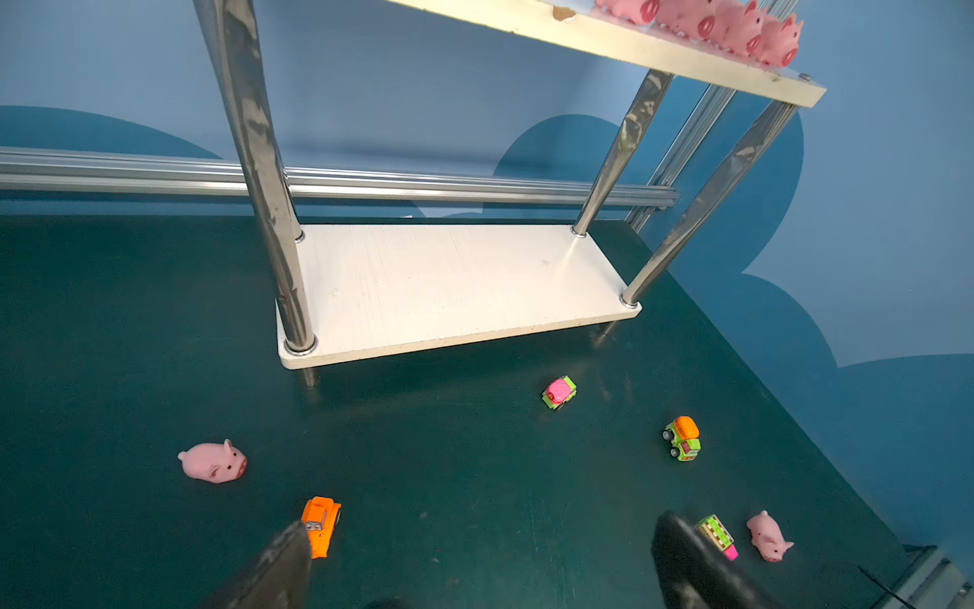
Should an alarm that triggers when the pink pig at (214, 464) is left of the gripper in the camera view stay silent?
no

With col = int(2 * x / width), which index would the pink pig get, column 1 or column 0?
column 0

